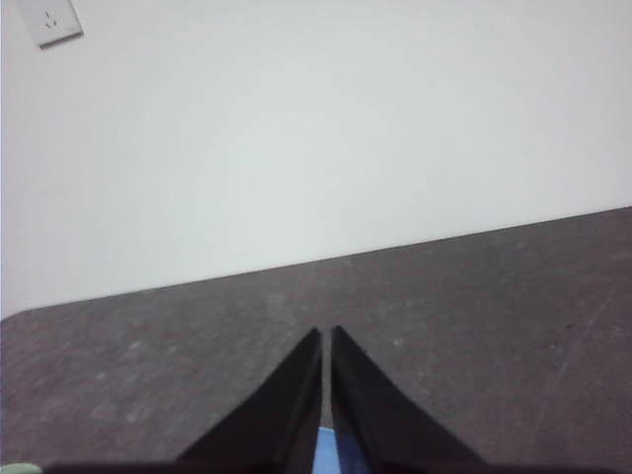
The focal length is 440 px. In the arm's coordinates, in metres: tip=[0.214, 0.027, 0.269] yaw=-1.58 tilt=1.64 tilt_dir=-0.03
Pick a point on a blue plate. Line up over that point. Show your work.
Blue plate: at (326, 453)
Going straight down, the gripper lands: below the picture
Gap right in the picture ≈ -0.063 m
Gap up in the picture ≈ 0.210 m
Picture right, in the arm's axes = (cos(yaw), sin(yaw)) = (cos(-1.58), sin(-1.58)) = (-0.009, -1.000)
Picture up, in the arm's axes = (-sin(yaw), cos(yaw)) = (1.000, -0.009)
Move = gap right * picture right + gap up * picture up = -0.063 * (-0.009, -1.000) + 0.210 * (1.000, -0.009) = (0.211, 0.061) m
Target = tip + move = (0.214, 0.027) + (0.211, 0.061) = (0.425, 0.088) m
Distance to move = sqrt(0.211^2 + 0.061^2) = 0.220 m
Lined up before the move (within 0.02 m)? 0.220 >= 0.02, so no
